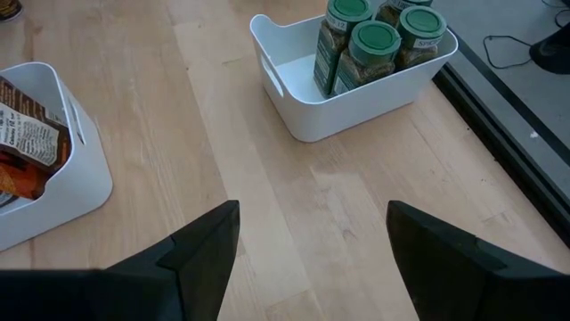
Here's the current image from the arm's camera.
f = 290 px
side shift to align with the green-jar bin at 357,89 (cm) = 5.4 to the right
fingers to the green-jar bin at 357,89 forward along the gripper's axis (cm) = 17.8
wrist frame vert delta from the gripper's centerline to the green-jar bin at 357,89 (cm) = 2.4 up
